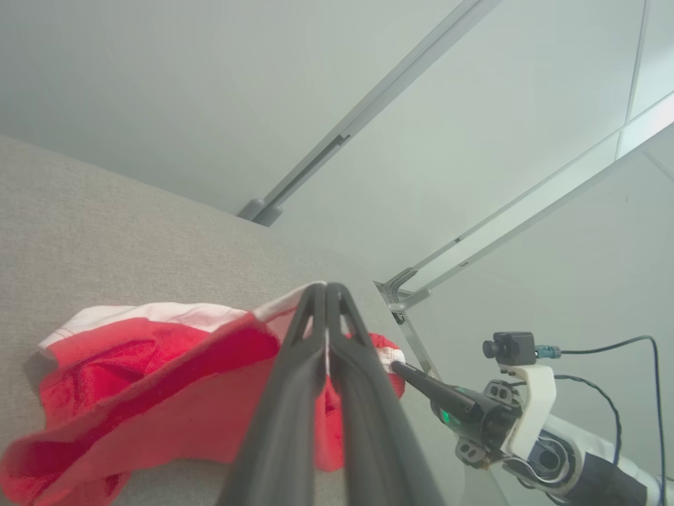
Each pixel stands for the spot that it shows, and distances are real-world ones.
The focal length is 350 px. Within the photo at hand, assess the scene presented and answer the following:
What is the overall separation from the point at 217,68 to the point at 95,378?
0.52 m

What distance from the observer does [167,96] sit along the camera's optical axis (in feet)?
1.86

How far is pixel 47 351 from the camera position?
20.4 cm

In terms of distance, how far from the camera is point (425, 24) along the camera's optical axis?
63.8cm

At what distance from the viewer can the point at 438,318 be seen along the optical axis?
141.9 centimetres

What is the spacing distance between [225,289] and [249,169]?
0.48 m

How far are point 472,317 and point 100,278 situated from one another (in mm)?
1329

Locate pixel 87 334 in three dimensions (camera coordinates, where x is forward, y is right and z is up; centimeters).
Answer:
(22.4, -16.5, -5.4)

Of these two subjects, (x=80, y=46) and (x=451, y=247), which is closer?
(x=80, y=46)

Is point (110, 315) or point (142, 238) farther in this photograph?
point (142, 238)

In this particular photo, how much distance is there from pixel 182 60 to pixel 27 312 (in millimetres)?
466

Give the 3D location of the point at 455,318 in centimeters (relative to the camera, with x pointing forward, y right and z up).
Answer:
(139.1, 46.5, -25.9)

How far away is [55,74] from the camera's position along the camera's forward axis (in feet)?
1.54

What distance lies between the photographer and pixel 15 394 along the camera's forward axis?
187 millimetres

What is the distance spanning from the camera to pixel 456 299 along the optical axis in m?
1.40

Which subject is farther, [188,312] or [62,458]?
[188,312]

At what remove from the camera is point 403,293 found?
1.50 m

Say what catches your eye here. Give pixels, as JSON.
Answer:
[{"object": "garment", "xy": [163, 379]}]
